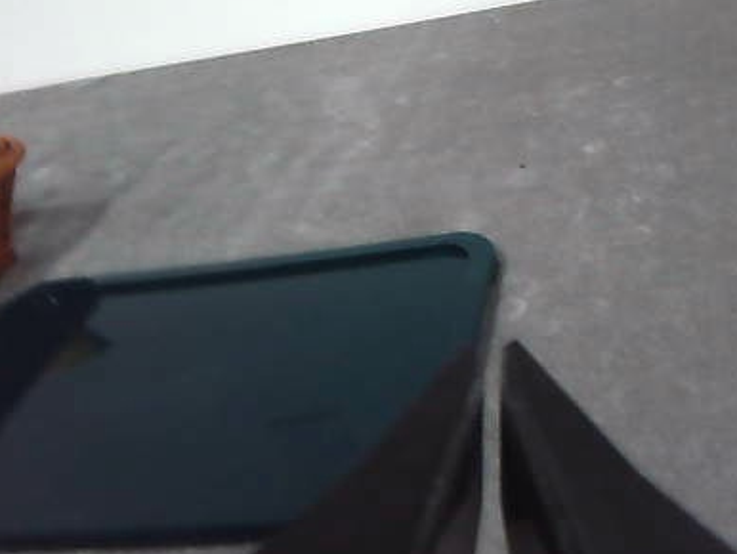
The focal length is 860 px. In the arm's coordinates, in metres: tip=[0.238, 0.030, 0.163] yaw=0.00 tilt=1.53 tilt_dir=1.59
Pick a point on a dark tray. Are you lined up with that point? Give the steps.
Dark tray: at (188, 407)
Spot straight below the gripper: below the picture
Error right in the picture ≈ -0.161 m
Error up in the picture ≈ 0.183 m
Picture right, in the arm's axes = (cos(yaw), sin(yaw)) = (cos(0.00), sin(0.00)) = (1.000, 0.000)
Picture up, in the arm's axes = (-sin(yaw), cos(yaw)) = (0.000, 1.000)
Move = error right × picture right + error up × picture up = -0.161 × (1.000, 0.000) + 0.183 × (0.000, 1.000) = (-0.161, 0.183) m
Target = tip + move = (0.238, 0.030) + (-0.161, 0.183) = (0.077, 0.213) m
Length of the move = √((-0.161)² + 0.183²) = 0.244 m
Lined up (within 0.02 m)? 0.244 ≥ 0.02, so no
